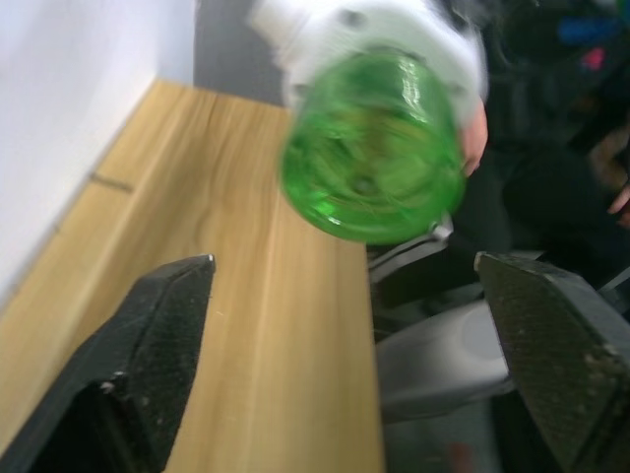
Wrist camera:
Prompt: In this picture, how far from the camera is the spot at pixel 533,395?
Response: Approx. 7.7 cm

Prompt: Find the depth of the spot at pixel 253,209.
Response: Approx. 41.6 cm

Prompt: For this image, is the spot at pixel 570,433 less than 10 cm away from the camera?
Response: Yes

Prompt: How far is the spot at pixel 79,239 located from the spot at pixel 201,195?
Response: Approx. 12.2 cm

